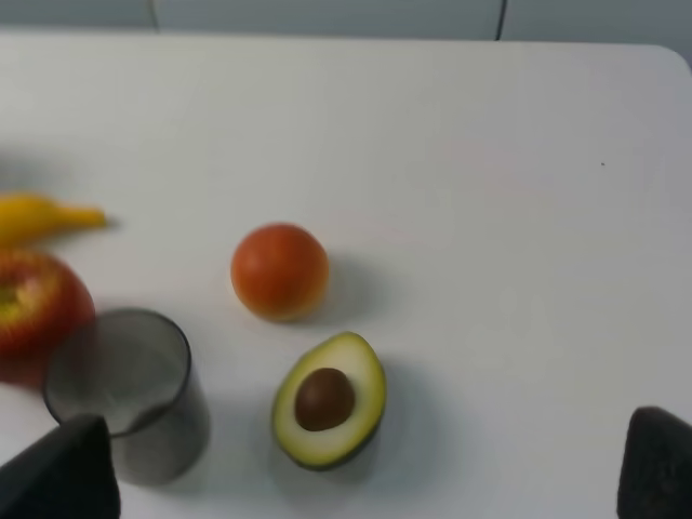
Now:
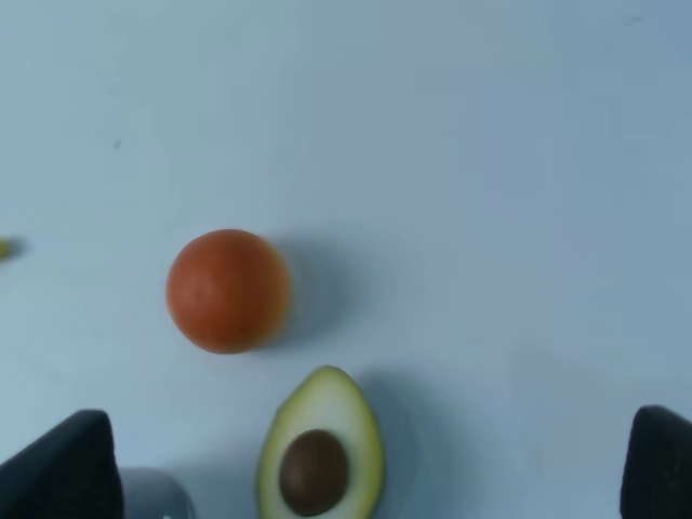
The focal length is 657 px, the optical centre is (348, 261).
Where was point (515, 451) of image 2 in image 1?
[493, 445]
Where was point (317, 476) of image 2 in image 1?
[328, 396]
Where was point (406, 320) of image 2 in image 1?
[417, 328]
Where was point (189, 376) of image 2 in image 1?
[230, 333]
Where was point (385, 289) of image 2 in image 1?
[405, 302]
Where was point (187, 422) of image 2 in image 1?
[219, 365]
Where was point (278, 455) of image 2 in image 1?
[296, 385]
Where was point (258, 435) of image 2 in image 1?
[276, 388]
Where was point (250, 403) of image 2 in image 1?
[275, 362]
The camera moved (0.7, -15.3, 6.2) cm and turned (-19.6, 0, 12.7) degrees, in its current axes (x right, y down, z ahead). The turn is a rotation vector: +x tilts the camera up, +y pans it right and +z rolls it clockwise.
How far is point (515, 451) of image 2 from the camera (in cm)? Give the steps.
In image 1: (493, 445)
Lens distortion: small
Corrected for the turn = (493, 445) rotated by (19.6, 0, -12.7) degrees = (500, 182)
Disparity in y = 182 − 451 = -269 px
Pixels from centre = 182 − 261 = -79 px
Depth = (focal length × move down − pixels from centre × move ahead) ÷ disparity = (657 × (-15.3) − (-79) × 6.2) ÷ (-269) = (-10052.1 − (-489.8)) ÷ (-269) = -9562.3 ÷ (-269) = 35.5 cm
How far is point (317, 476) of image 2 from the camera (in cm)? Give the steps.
In image 1: (328, 396)
Lens distortion: small
Corrected for the turn = (328, 396) rotated by (19.6, 0, -12.7) degrees = (333, 172)
Disparity in y = 172 − 476 = -304 px
Pixels from centre = 172 − 261 = -89 px
Depth = (focal length × move down − pixels from centre × move ahead) ÷ disparity = (657 × (-15.3) − (-89) × 6.2) ÷ (-304) = (-10052.1 − (-551.8)) ÷ (-304) = -9500.3 ÷ (-304) = 31.3 cm
